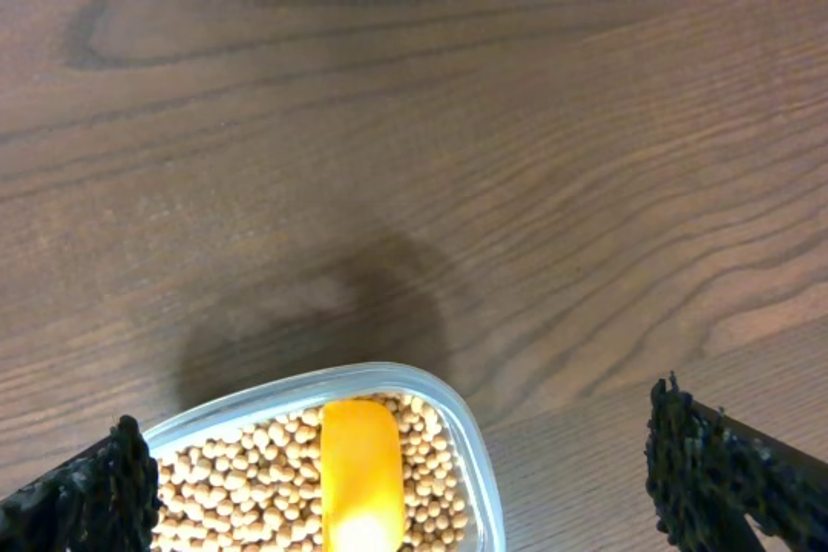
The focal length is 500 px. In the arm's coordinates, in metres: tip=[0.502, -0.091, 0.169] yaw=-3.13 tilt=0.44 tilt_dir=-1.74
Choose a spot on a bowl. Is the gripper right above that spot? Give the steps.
Bowl: at (302, 391)
Spot straight below the gripper: (359, 357)
Gap right in the image ≈ -0.023 m
Gap up in the image ≈ -0.014 m
Image right, in the arm's axes = (cos(yaw), sin(yaw)) = (cos(-3.13), sin(-3.13)) = (-1.000, -0.012)
Image up, in the arm's axes = (-sin(yaw), cos(yaw)) = (0.012, -1.000)
Move = gap right × image right + gap up × image up = -0.023 × (-1.000, -0.012) + (-0.014) × (0.012, -1.000) = (0.023, 0.014) m
Target = tip + move = (0.502, -0.091) + (0.023, 0.014) = (0.525, -0.077) m
Distance to move = √(0.023² + 0.014²) = 0.027 m
Lined up (within 0.02 m)? 0.027 ≥ 0.02, so no
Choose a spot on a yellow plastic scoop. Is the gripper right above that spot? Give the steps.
Yellow plastic scoop: at (364, 511)
Spot straight below the gripper: (359, 357)
Gap right in the image ≈ 0.001 m
Gap up in the image ≈ -0.053 m
Image right, in the arm's axes = (cos(yaw), sin(yaw)) = (cos(-3.13), sin(-3.13)) = (-1.000, -0.012)
Image up, in the arm's axes = (-sin(yaw), cos(yaw)) = (0.012, -1.000)
Move = gap right × image right + gap up × image up = 0.001 × (-1.000, -0.012) + (-0.053) × (0.012, -1.000) = (-0.002, 0.053) m
Target = tip + move = (0.502, -0.091) + (-0.002, 0.053) = (0.500, -0.038) m
Distance to move = √((-0.002)² + 0.053²) = 0.053 m
Lined up (within 0.02 m)? 0.053 ≥ 0.02, so no
